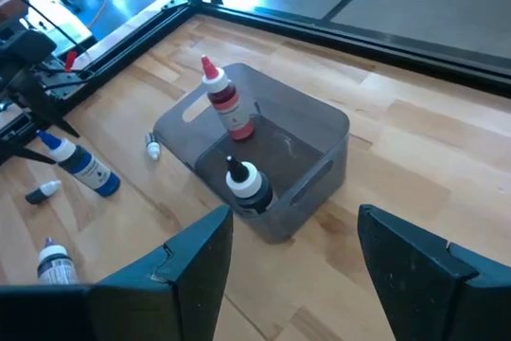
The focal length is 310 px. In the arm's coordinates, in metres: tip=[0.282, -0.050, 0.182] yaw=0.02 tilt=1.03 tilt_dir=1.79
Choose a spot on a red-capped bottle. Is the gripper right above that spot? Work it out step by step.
Red-capped bottle: pixel (222, 95)
Where the gripper would land: (360, 322)
Offset right in the image ≈ -0.109 m
Offset up in the image ≈ 0.228 m
Image right, in the arm's axes = (cos(yaw), sin(yaw)) = (cos(0.02), sin(0.02)) = (1.000, 0.020)
Image up, in the arm's axes = (-sin(yaw), cos(yaw)) = (-0.020, 1.000)
Move = offset right × image right + offset up × image up = -0.109 × (1.000, 0.020) + 0.228 × (-0.020, 1.000) = (-0.114, 0.226) m
New position = tip + move = (0.282, -0.050) + (-0.114, 0.226) = (0.168, 0.176) m
Length of the move = √((-0.114)² + 0.226²) = 0.253 m
Lined up (within 0.02 m)? 0.253 ≥ 0.02, so no
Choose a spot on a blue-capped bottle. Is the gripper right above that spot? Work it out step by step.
Blue-capped bottle: pixel (73, 157)
Where the gripper would land: (360, 322)
Offset right in the image ≈ -0.299 m
Offset up in the image ≈ 0.178 m
Image right, in the arm's axes = (cos(yaw), sin(yaw)) = (cos(0.02), sin(0.02)) = (1.000, 0.020)
Image up, in the arm's axes = (-sin(yaw), cos(yaw)) = (-0.020, 1.000)
Move = offset right × image right + offset up × image up = -0.299 × (1.000, 0.020) + 0.178 × (-0.020, 1.000) = (-0.303, 0.172) m
New position = tip + move = (0.282, -0.050) + (-0.303, 0.172) = (-0.021, 0.122) m
Length of the move = √((-0.303)² + 0.172²) = 0.348 m
Lined up (within 0.02 m)? 0.348 ≥ 0.02, so no
